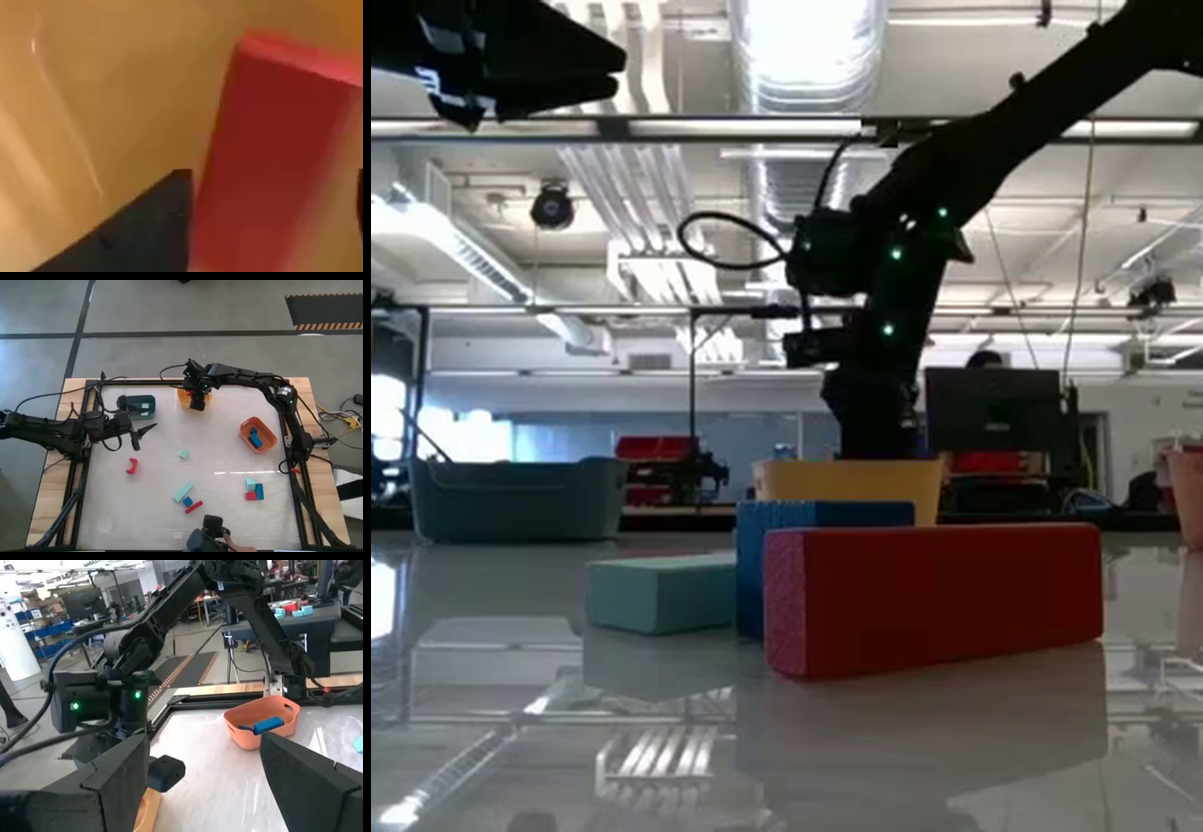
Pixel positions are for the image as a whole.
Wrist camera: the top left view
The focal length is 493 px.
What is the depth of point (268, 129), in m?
0.12
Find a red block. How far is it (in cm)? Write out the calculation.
Pixel: (280, 138)
Edge pixels: (210, 141), (325, 184)
Size in the image = √((325 - 210)² + (184 - 141)²) = 123 px
Actual size ≈ 2.9 cm
Distance = focal length × actual size / size in the image = 493 × 2.9 / 123 = 11.6 cm
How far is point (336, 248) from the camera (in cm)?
15.5
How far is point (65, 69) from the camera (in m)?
0.12
